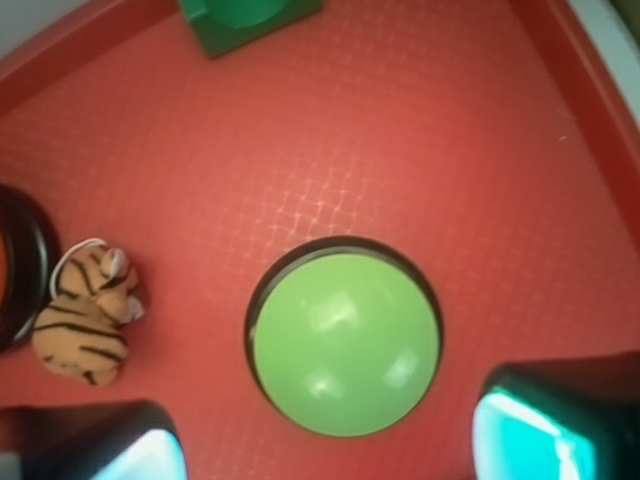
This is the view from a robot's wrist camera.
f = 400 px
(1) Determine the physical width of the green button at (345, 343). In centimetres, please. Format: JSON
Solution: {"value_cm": 7.4}
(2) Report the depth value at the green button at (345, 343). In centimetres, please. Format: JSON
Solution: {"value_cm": 14.7}
